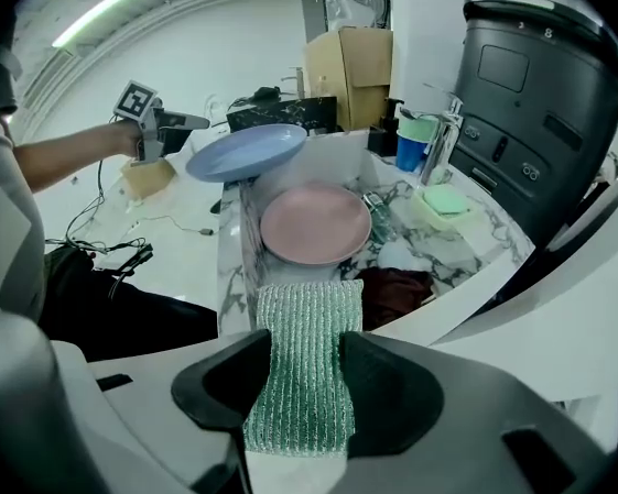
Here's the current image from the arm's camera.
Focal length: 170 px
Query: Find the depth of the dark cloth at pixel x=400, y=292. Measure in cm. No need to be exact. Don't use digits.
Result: Twenty-eight centimetres.
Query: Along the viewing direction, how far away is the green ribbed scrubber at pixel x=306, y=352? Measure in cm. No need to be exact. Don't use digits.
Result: Ten centimetres.
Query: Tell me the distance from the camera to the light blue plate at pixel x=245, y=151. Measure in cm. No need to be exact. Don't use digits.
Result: Thirty-six centimetres.
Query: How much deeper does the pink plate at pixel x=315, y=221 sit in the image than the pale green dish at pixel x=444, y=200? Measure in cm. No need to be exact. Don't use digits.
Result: Eighteen centimetres.
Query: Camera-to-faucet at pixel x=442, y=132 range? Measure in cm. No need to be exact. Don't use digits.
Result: Twenty-one centimetres.
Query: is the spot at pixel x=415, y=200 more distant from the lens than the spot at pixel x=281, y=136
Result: No.
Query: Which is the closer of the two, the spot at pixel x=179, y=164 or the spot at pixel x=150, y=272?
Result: The spot at pixel x=150, y=272.
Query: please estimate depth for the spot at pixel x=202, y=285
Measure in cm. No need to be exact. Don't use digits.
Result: One hundred six centimetres.
